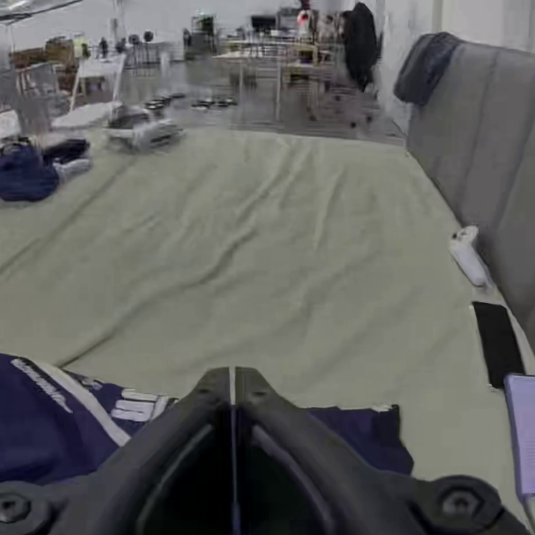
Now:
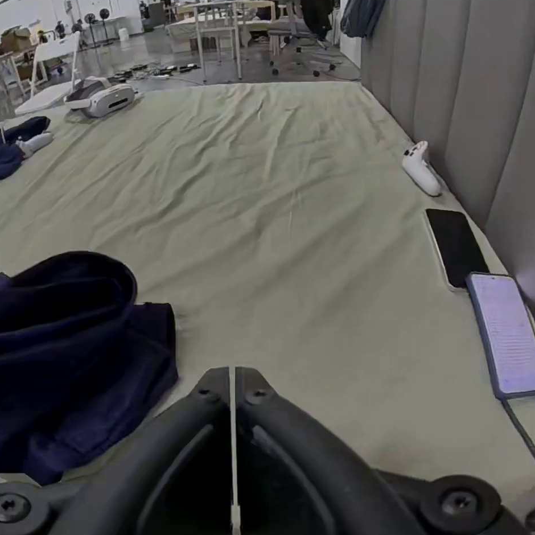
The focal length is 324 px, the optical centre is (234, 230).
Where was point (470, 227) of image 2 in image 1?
[511, 324]
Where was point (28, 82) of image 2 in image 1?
[66, 93]
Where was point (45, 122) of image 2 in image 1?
[84, 145]
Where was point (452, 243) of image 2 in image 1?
[494, 339]
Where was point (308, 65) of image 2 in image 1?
[346, 115]
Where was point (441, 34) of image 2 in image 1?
[504, 120]
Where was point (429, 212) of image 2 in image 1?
[474, 305]
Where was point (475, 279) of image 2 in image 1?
[512, 380]
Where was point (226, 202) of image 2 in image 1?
[275, 273]
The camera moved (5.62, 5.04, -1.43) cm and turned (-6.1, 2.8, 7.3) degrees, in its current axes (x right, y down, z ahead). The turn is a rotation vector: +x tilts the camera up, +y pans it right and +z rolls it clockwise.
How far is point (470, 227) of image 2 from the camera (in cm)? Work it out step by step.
In image 1: (511, 324)
Lens distortion: too large to triangulate
Depth: about 40.5 cm
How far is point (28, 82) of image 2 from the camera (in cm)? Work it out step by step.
In image 1: (66, 93)
Lens distortion: too large to triangulate
Depth: about 470.1 cm
